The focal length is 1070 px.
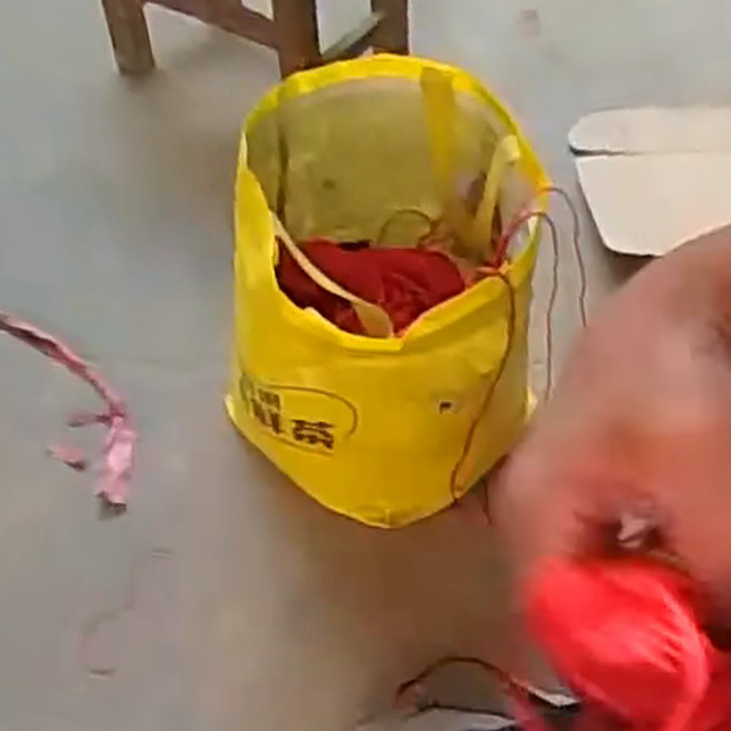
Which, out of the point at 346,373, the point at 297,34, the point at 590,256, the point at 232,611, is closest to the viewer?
the point at 346,373

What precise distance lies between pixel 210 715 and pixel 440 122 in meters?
0.474

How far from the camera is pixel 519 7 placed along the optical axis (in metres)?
1.238

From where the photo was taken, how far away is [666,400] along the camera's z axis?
0.300m

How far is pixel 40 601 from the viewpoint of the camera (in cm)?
79.7

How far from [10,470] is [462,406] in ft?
1.260

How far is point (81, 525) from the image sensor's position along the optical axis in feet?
2.778

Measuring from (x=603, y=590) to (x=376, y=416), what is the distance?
1.527ft

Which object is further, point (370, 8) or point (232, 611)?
point (370, 8)

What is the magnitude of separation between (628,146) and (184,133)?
510 mm

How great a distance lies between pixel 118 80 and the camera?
1.263m

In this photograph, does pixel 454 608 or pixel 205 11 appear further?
pixel 205 11

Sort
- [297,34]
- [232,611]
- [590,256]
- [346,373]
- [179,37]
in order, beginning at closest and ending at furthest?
1. [346,373]
2. [232,611]
3. [590,256]
4. [297,34]
5. [179,37]

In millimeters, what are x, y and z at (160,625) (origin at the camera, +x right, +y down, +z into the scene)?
(-148, 190, 788)

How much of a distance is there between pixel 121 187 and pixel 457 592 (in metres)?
0.737

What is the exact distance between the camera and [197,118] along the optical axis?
1.249 m

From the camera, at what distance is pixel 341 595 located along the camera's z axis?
79.6cm

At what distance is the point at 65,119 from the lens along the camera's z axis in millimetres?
1281

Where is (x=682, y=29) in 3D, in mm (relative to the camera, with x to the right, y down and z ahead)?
(398, -422, 1331)

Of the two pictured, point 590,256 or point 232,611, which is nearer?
point 232,611

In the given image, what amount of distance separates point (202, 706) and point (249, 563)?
11.4 cm

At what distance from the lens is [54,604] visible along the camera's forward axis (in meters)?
0.796

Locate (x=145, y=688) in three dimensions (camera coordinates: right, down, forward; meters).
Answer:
(-0.154, 0.227, 0.758)
